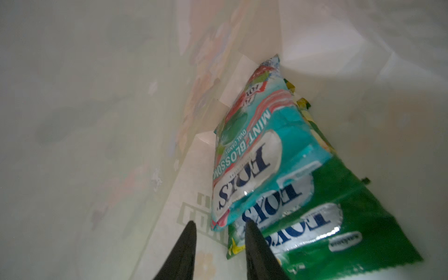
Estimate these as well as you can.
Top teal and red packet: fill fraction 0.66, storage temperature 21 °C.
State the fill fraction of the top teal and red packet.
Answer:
0.66
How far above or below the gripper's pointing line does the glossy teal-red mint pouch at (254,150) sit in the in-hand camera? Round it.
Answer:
Up 2cm.
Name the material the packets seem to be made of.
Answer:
Thin, glossy plastic film
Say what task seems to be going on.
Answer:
Picking up glossy packets
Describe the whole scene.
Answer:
A few glossy green and teal packets with white lettering lie overlapping on a pale surface. A large, blurry whitish surface rises on the left. Two dark gripper tips poke in at the bottom edge.
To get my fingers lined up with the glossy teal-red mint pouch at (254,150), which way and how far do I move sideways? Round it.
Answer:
Right 3cm.
